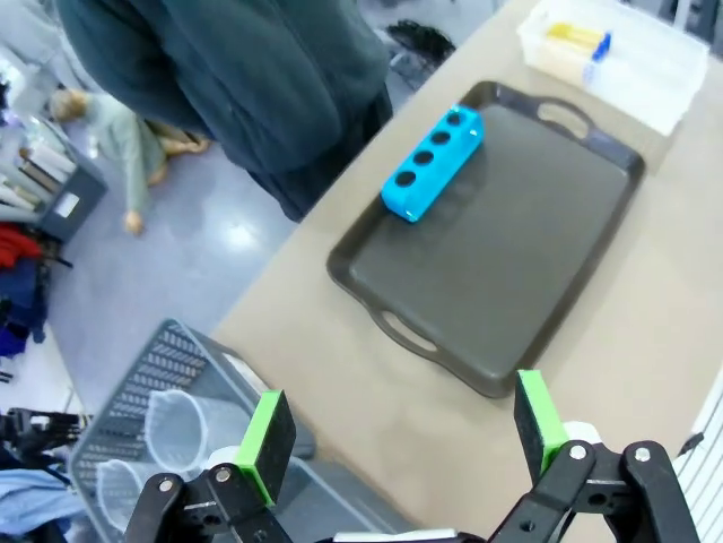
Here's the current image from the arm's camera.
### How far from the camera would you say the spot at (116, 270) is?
About 200.9 cm.

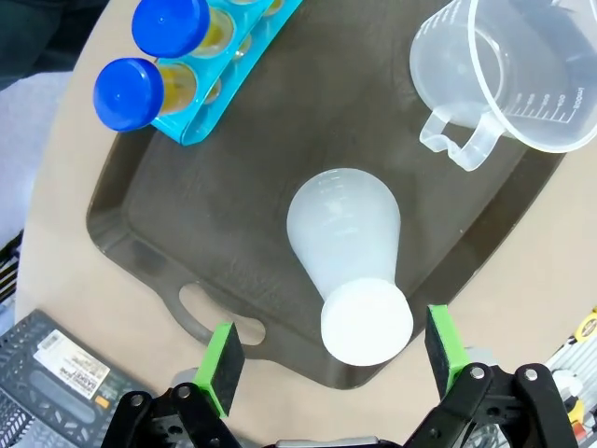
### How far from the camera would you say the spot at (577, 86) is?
About 13.1 cm.

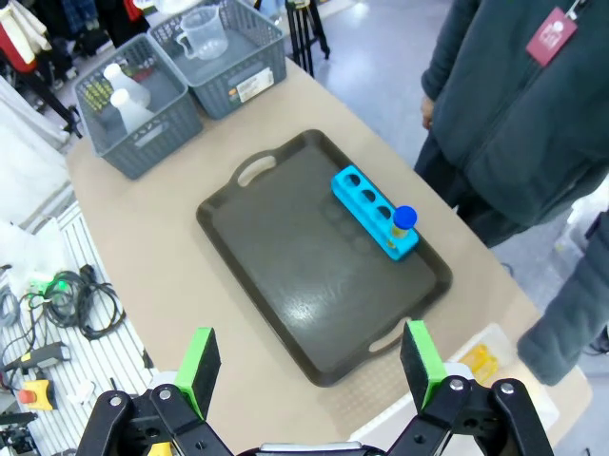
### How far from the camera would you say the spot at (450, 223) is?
About 58.6 cm.

